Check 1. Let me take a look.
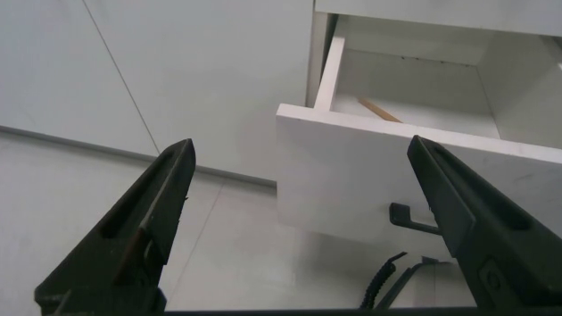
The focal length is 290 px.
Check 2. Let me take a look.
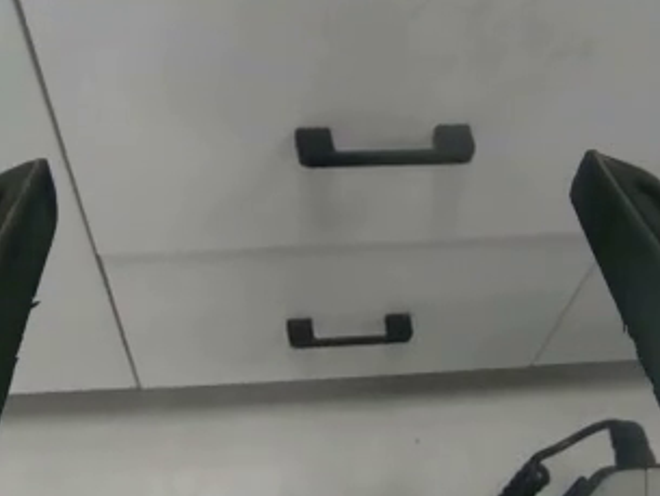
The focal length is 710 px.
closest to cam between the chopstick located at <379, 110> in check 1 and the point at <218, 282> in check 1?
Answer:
the chopstick located at <379, 110> in check 1
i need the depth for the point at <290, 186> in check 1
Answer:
12.1 inches
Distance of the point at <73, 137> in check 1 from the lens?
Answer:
29.2 inches
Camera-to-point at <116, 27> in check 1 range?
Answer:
18.8 inches
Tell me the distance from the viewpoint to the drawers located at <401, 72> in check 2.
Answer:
13.9 inches
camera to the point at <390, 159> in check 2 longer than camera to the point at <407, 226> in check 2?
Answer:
no
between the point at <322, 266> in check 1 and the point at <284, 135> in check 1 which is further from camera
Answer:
the point at <322, 266> in check 1
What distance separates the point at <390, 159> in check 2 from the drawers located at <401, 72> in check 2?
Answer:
2.0 inches
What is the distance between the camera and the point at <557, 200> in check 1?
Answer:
9.1 inches
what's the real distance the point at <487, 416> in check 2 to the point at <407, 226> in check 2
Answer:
13.7 inches
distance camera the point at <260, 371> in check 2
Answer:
23.1 inches
